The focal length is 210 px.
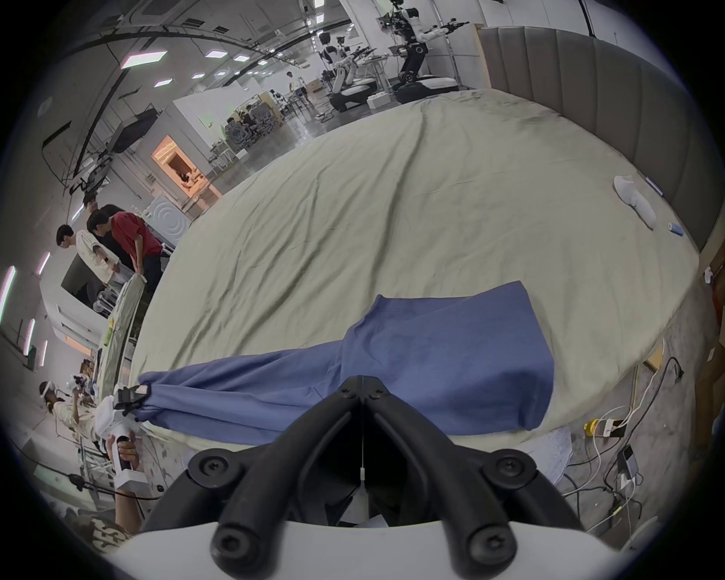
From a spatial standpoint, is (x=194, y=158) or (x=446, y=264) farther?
(x=194, y=158)

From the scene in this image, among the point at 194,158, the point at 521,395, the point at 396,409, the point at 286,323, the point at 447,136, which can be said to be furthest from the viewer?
the point at 194,158

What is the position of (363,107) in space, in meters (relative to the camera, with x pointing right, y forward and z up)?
(0.013, 2.675, 2.975)

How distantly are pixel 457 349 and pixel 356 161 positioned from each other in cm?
53.4

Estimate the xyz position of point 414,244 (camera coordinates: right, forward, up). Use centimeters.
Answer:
(7.6, 30.1, 6.6)

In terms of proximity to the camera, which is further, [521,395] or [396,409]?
[521,395]

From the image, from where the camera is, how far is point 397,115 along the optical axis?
64.7 cm

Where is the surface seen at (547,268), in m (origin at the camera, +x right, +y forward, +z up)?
(0.235, 0.207, 0.028)

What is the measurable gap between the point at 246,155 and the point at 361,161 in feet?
19.302

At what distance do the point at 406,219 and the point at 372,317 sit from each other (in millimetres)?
177

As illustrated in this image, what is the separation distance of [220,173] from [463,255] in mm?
7084

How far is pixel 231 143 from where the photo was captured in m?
4.624

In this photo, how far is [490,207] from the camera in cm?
28.5

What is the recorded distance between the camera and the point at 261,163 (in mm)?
3167

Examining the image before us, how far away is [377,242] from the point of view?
1.067ft

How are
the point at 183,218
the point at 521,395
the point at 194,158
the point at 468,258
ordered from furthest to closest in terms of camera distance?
the point at 194,158, the point at 183,218, the point at 468,258, the point at 521,395

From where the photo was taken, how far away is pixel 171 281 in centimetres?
68.5

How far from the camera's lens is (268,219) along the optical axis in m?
0.520

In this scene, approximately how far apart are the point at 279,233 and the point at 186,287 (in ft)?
1.397

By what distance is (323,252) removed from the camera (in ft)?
1.189

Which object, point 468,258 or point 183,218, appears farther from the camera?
point 183,218

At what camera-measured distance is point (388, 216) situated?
34.8 centimetres

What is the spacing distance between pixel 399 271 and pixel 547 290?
0.196 meters
